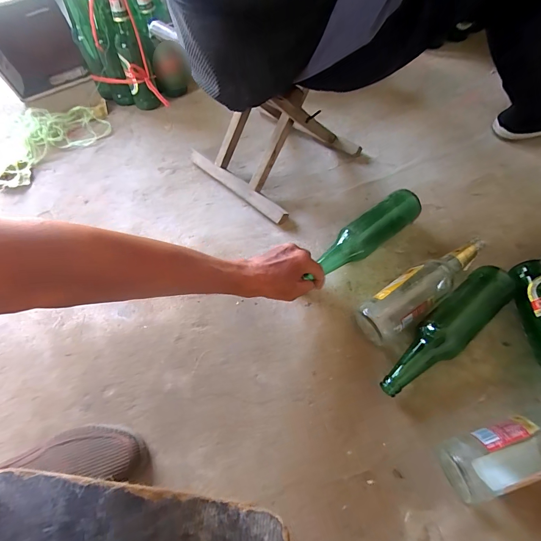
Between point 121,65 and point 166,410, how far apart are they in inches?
32.81

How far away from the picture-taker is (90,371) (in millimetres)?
547

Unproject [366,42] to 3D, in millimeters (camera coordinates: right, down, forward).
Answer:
(110, -262, 372)

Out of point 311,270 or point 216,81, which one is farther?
point 311,270

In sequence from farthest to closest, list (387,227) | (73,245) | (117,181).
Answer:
(117,181) > (387,227) > (73,245)

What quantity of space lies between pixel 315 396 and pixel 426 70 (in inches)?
38.01

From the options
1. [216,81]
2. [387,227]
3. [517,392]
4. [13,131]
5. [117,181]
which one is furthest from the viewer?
[13,131]

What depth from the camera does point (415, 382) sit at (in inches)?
19.64

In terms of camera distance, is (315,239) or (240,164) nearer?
(315,239)

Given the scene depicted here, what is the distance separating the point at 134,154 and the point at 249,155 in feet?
0.979

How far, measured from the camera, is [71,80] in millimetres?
1045

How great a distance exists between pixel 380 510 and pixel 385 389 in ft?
0.501

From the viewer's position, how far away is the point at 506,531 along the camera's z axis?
40.7 centimetres

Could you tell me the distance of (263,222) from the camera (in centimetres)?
66.9

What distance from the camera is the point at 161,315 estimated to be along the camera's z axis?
57.9 centimetres

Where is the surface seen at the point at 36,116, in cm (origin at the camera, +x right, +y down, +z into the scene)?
(-64.9, -42.8, 89.8)

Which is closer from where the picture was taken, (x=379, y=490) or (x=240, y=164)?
(x=379, y=490)

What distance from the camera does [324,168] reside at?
0.762m

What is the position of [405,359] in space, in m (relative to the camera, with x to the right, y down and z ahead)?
(0.202, 0.133, 0.484)

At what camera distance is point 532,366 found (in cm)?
50.6

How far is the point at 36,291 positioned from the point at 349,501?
449 mm

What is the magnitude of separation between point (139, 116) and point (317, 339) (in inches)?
31.39

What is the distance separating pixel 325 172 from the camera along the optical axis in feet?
2.485
